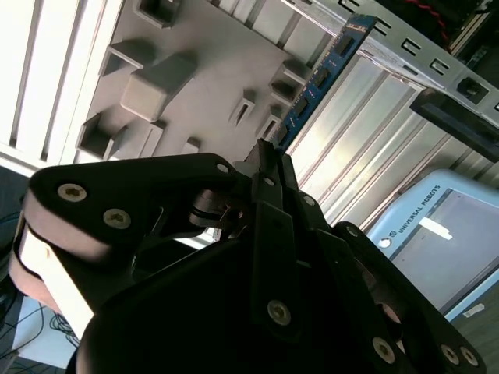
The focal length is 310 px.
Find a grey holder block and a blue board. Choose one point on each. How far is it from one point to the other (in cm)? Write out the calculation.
Grey holder block: pixel (160, 13), depth ≈ 30.2 cm
Blue board: pixel (354, 33), depth ≈ 14.4 cm
Offset in the image plane ≈ 16.8 cm
Depth offset = 30.2 − 14.4 = 15.8 cm
Distance = √(offset in the image plane² + depth offset²) = √(16.8² + 15.8²) = 23.1 cm
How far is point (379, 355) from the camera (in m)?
0.067
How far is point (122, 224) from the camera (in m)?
0.075
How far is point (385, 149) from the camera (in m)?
0.392
